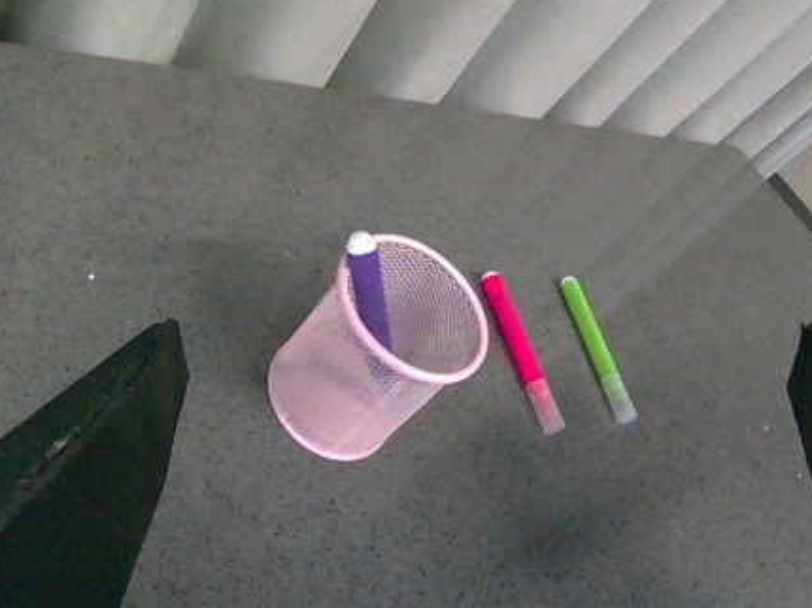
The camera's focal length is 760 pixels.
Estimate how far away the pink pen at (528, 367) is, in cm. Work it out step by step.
True size ~ 13.2 cm
Edges: (487, 272), (556, 431)
Size in pixels = sqrt((556 - 487)**2 + (431 - 272)**2) = 173 px
Distance = focal length * true size / size in pixels = 760 * 13.2 / 173 = 58.0 cm
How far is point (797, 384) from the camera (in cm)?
10.0
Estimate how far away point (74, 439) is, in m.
0.074
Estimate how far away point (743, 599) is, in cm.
50.8
